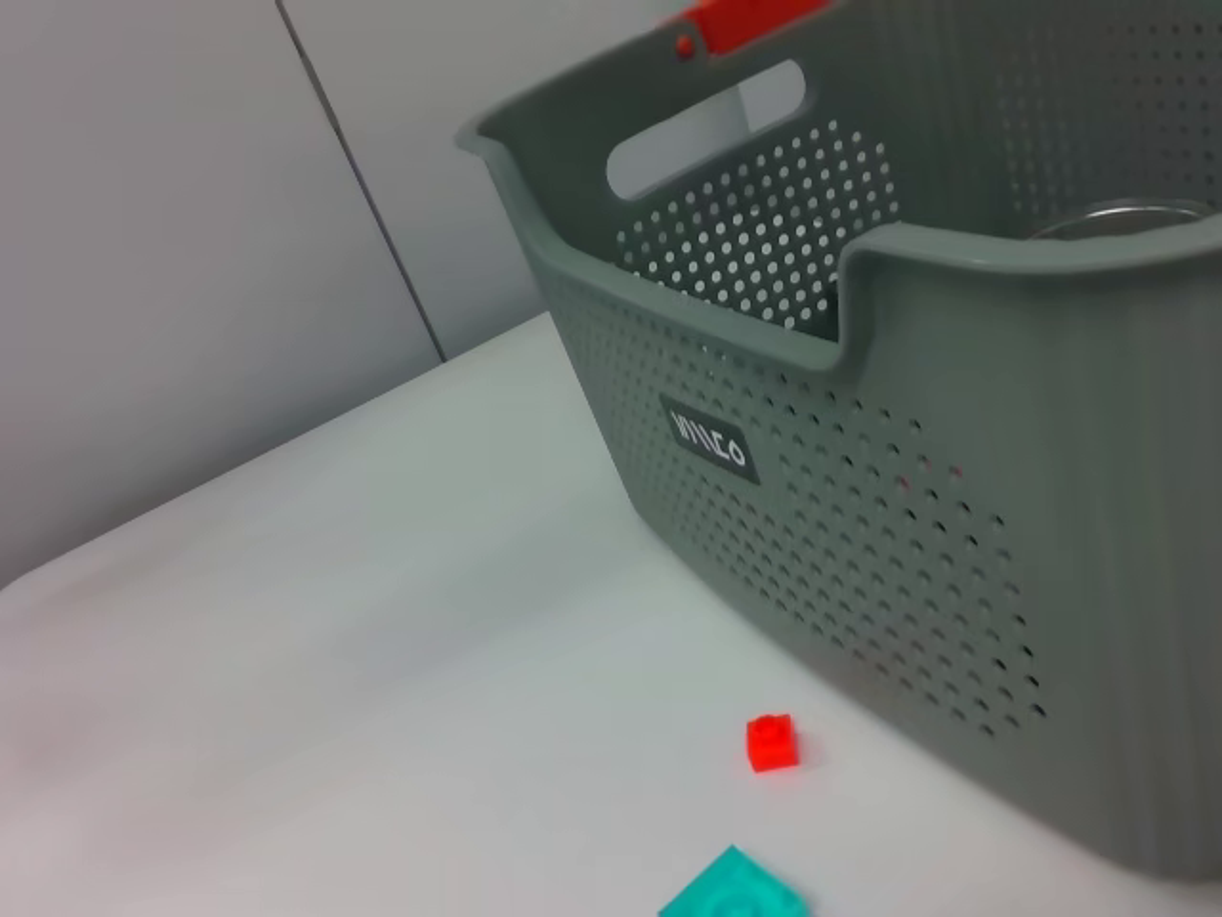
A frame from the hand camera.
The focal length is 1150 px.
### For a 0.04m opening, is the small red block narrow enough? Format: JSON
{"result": true}

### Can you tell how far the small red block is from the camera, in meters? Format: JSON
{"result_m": 0.388}

